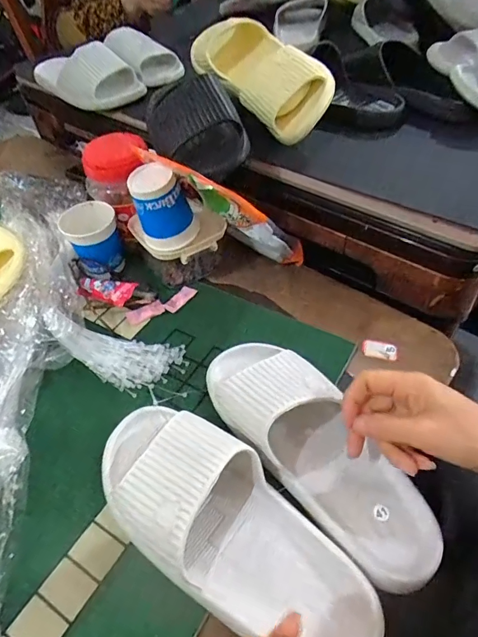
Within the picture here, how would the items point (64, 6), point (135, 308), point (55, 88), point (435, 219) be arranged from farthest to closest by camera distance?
point (64, 6) → point (55, 88) → point (135, 308) → point (435, 219)

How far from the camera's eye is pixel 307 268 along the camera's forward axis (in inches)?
23.30

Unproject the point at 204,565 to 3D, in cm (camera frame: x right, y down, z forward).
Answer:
(-2.7, 18.9, 32.6)

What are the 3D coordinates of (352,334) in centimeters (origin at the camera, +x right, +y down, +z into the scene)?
(13.3, 1.9, 49.9)

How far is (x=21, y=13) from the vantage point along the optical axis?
4.600 feet

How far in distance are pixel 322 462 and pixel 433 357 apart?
0.188 m

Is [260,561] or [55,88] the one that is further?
[55,88]

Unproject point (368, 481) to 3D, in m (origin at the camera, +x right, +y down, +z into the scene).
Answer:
(0.113, 0.143, 0.373)

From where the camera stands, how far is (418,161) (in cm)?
65.6

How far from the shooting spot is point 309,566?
322 millimetres

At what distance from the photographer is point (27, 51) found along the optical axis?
1482 mm

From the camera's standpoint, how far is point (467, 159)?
2.038 feet

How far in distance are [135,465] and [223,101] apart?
41.8 centimetres

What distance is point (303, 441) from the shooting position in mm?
401

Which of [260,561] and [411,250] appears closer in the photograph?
[260,561]

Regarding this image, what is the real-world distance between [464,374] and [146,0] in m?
1.259

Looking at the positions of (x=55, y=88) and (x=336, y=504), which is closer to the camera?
(x=336, y=504)

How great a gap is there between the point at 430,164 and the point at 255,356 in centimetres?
44.1

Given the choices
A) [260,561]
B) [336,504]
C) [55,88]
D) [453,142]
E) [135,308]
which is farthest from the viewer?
[55,88]

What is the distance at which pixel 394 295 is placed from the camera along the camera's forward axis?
0.554 metres

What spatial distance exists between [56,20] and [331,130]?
124.7 centimetres

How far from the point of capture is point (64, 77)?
0.754 m

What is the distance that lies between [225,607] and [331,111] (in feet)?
1.963
